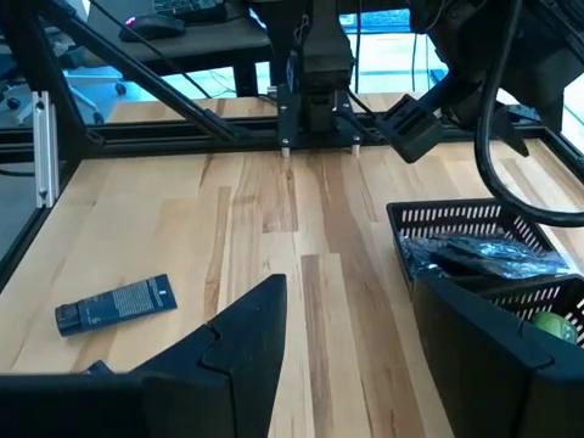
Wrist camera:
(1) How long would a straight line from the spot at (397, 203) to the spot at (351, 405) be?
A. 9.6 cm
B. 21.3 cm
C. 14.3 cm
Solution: B.
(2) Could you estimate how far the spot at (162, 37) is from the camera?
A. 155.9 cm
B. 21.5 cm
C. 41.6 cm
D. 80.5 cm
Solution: D.
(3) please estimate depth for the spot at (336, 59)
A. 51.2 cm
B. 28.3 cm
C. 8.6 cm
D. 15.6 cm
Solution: A.
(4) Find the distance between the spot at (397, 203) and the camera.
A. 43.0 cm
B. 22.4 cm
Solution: A.
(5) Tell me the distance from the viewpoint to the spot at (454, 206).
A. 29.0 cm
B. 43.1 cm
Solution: B.
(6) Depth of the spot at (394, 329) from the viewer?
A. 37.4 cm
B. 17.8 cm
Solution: A.
